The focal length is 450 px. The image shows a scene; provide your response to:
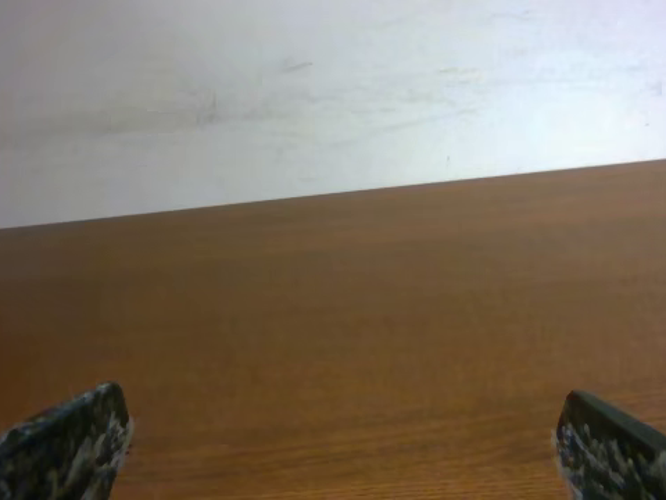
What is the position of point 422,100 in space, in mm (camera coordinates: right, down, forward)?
(113, -188, 563)

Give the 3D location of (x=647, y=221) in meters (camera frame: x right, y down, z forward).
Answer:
(0.338, -0.031, 0.465)

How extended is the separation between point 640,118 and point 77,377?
698 mm

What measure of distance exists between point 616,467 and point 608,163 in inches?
25.24

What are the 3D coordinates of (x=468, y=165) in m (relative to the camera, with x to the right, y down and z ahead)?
(0.185, -0.114, 0.606)

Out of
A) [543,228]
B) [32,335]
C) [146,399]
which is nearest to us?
[146,399]

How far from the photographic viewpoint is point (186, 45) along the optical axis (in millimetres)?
534

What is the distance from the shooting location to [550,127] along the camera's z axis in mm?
577

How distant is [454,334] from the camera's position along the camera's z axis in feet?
1.170

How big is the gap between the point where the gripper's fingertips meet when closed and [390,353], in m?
0.260

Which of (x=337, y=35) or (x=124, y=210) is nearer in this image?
(x=337, y=35)

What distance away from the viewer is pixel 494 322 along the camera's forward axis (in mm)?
362

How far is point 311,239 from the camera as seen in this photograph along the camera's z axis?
1.712 ft

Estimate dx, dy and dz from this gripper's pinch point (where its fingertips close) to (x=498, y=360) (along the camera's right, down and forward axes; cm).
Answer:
(11.9, 4.7, 23.0)

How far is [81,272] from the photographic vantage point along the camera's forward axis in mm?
520

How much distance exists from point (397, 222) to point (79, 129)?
1.381ft

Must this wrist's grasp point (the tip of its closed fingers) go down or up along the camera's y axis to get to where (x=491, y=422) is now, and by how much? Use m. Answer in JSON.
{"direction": "down", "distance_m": 0.076}

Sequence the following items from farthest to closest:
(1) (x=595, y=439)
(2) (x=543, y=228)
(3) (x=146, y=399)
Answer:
(2) (x=543, y=228) → (3) (x=146, y=399) → (1) (x=595, y=439)

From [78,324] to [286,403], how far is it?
241 mm

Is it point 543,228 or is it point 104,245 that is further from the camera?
point 104,245

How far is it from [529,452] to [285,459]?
14.8 cm

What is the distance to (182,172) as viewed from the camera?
61.5 cm

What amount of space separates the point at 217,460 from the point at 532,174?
524 millimetres

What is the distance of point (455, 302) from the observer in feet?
1.284

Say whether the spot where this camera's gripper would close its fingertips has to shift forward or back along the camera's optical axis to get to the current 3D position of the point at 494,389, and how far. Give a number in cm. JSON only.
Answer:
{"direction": "forward", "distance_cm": 20.9}

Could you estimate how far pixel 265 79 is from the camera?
21.77 inches

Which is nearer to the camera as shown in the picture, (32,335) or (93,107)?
(32,335)
